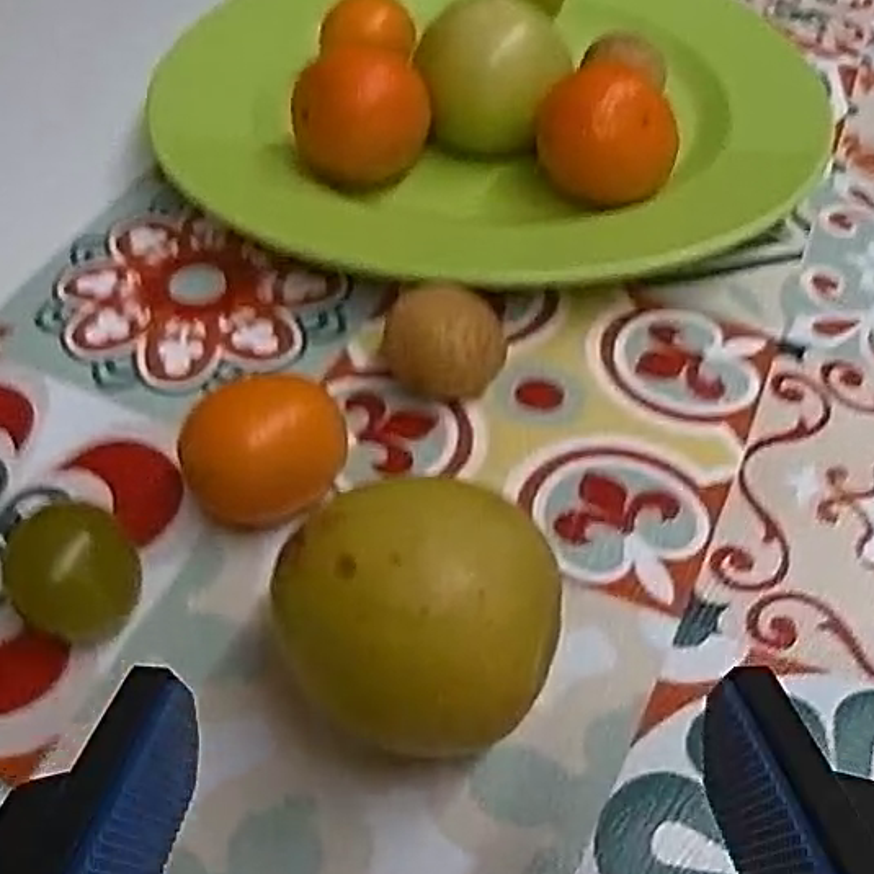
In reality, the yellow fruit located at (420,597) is 46 mm wide.
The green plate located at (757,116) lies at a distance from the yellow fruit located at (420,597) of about 216 mm.
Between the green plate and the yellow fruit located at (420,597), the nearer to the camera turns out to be the yellow fruit.
